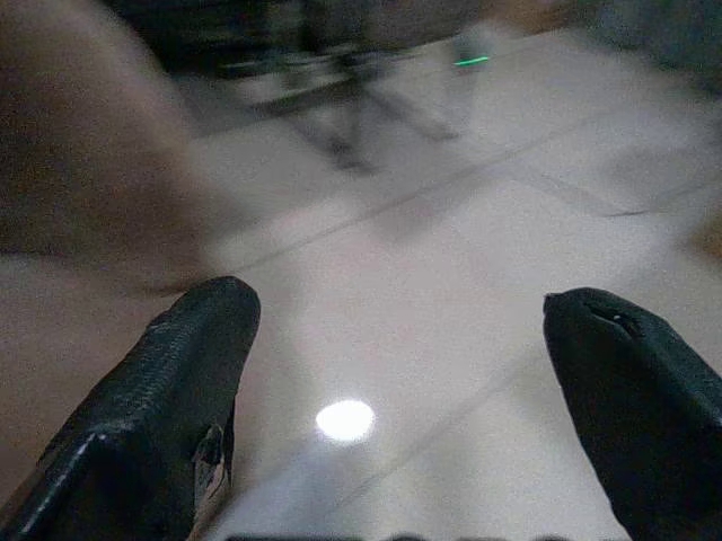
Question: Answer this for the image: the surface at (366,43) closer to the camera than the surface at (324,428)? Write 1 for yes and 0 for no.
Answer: 0

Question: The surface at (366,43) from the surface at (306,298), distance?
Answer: 55.0 cm

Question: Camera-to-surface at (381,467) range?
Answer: 78.8 cm

